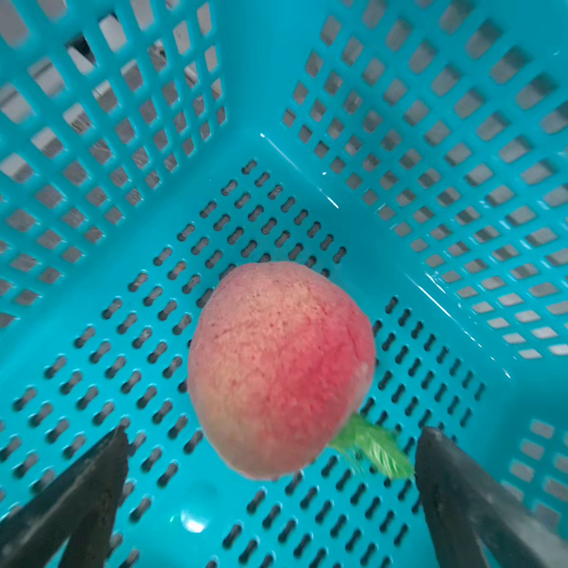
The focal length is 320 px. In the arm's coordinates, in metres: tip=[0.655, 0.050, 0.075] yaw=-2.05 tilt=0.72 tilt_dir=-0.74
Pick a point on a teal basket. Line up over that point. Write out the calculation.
Teal basket: at (480, 156)
Going straight down, the gripper lands at: (272, 451)
Offset right in the picture ≈ 0.073 m
Offset up in the picture ≈ 0.090 m
Picture right, in the arm's axes = (cos(yaw), sin(yaw)) = (cos(-2.05), sin(-2.05)) = (-0.461, -0.887)
Picture up, in the arm's axes = (-sin(yaw), cos(yaw)) = (0.887, -0.461)
Move = offset right × picture right + offset up × picture up = 0.073 × (-0.461, -0.887) + 0.090 × (0.887, -0.461) = (0.046, -0.106) m
New position = tip + move = (0.655, 0.050) + (0.046, -0.106) = (0.701, -0.056) m
Length of the move = √(0.046² + (-0.106)²) = 0.116 m
Lined up already (within 0.02 m)? 0.116 ≥ 0.02, so no
